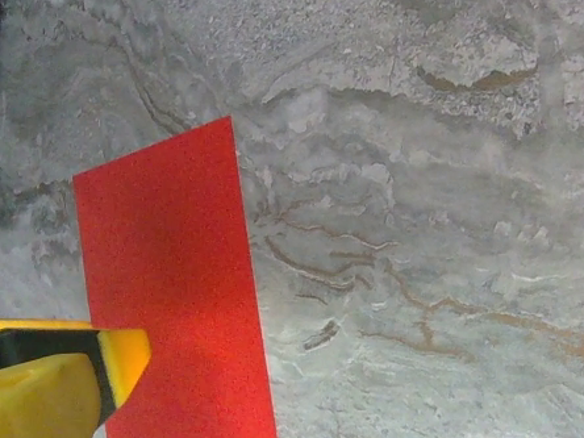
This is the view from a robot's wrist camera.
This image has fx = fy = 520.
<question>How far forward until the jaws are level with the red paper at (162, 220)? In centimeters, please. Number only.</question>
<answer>19</answer>
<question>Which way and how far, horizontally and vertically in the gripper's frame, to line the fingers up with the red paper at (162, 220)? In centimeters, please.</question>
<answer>left: 10, down: 7</answer>
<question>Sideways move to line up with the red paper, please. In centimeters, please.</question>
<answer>left: 10</answer>
